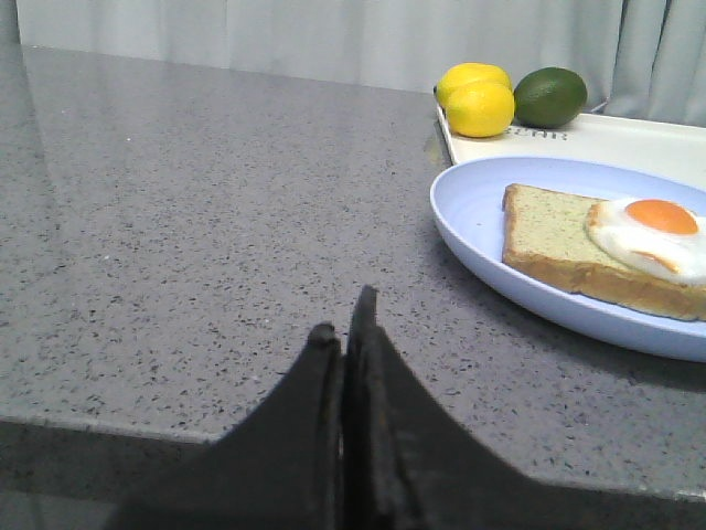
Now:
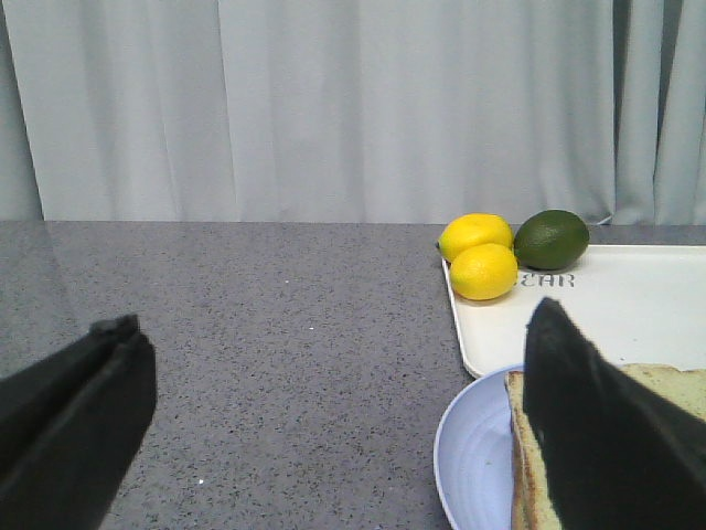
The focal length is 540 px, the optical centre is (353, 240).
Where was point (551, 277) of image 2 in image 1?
[544, 133]
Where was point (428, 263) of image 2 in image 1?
[422, 115]
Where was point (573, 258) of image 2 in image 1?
[568, 118]
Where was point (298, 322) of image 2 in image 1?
[286, 133]
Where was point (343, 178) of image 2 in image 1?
[341, 31]
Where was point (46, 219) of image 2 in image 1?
[23, 43]
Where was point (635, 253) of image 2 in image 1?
[628, 127]
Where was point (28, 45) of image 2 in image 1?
out of view
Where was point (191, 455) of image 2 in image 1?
[170, 194]
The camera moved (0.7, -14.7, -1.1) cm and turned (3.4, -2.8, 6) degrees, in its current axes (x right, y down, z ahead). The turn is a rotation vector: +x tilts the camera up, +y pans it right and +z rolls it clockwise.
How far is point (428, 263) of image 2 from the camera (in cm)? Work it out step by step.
Same point in image 1: (422, 115)
Lens distortion: small
Corrected for the turn = (422, 115) rotated by (-3.4, 2.8, -6) degrees = (436, 140)
Parallax in y = 140 − 263 = -123 px
Pixels from centre = 140 − 240 = -100 px
Depth = (focal length × move down − pixels from centre × move ahead) / parallax = (540 × (-14.7) − (-100) × (-1.1)) / (-123) = (-7938 − 110) / (-123) = -8048 / (-123) = 65.4 cm
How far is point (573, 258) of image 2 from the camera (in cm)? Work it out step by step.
Same point in image 1: (568, 118)
Lens distortion: small
Corrected for the turn = (568, 118) rotated by (-3.4, 2.8, -6) degrees = (584, 126)
Parallax in y = 126 − 258 = -132 px
Pixels from centre = 126 − 240 = -114 px
Depth = (focal length × move down − pixels from centre × move ahead) / parallax = (540 × (-14.7) − (-114) × (-1.1)) / (-132) = (-7938 − 125.4) / (-132) = -8063.4 / (-132) = 61.1 cm
